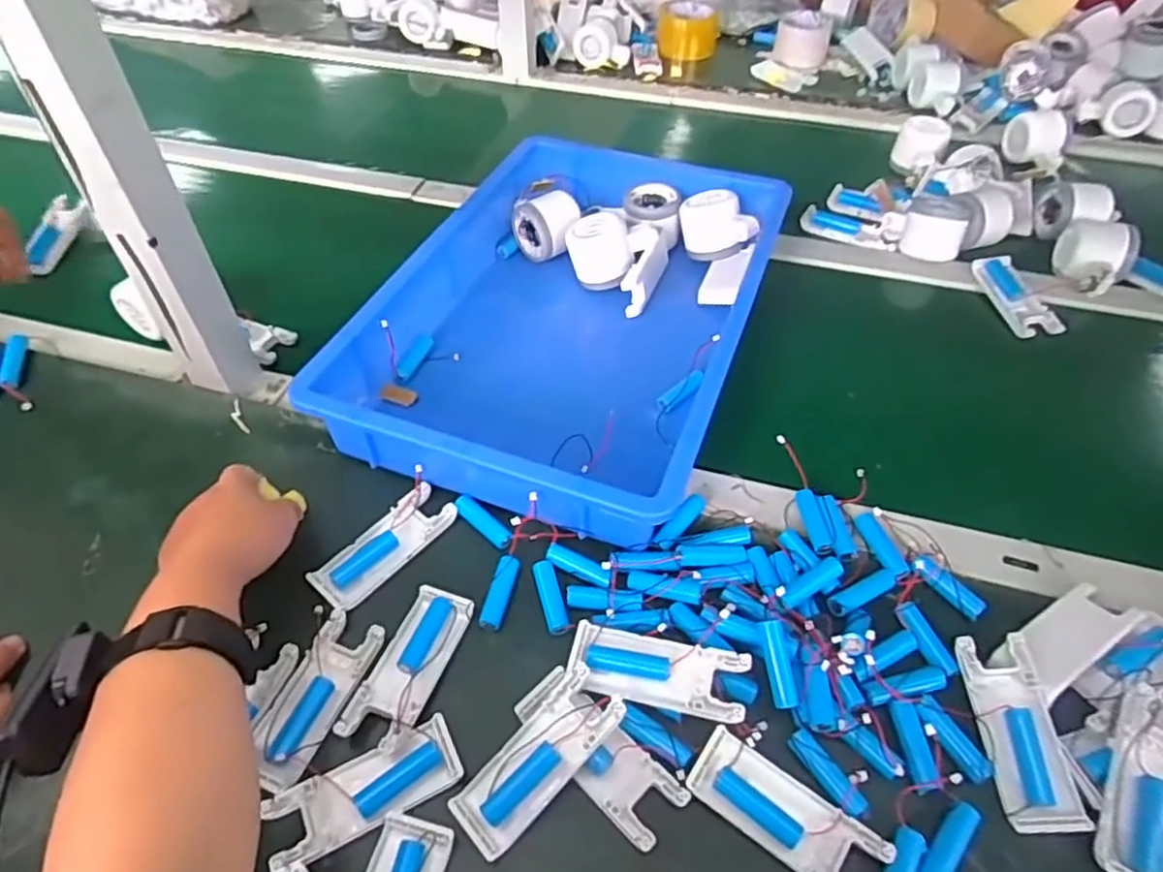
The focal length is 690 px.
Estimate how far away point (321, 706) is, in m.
0.42
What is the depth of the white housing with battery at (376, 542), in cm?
49.1
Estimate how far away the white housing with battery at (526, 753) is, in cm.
39.4
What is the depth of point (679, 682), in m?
0.41
